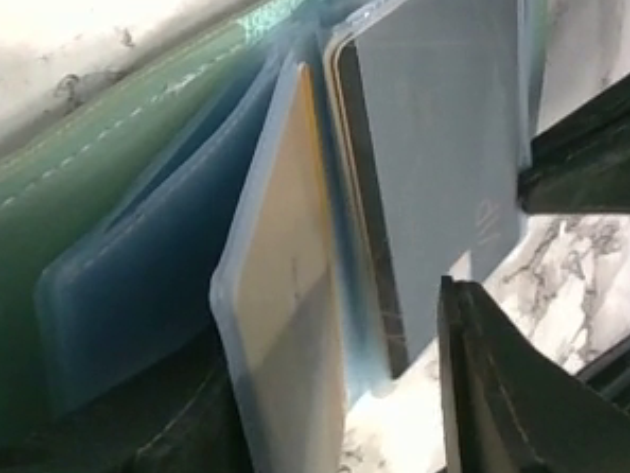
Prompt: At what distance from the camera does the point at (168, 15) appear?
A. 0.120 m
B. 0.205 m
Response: A.

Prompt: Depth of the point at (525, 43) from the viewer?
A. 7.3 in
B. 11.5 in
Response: A.

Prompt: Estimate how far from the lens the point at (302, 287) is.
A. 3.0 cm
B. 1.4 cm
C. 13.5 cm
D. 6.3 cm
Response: C.

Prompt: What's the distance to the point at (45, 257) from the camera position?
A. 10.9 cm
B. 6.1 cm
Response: A.

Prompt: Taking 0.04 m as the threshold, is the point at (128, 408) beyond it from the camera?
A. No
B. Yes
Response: B.

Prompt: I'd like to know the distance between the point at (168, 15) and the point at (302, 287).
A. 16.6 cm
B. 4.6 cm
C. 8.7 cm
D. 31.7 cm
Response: B.

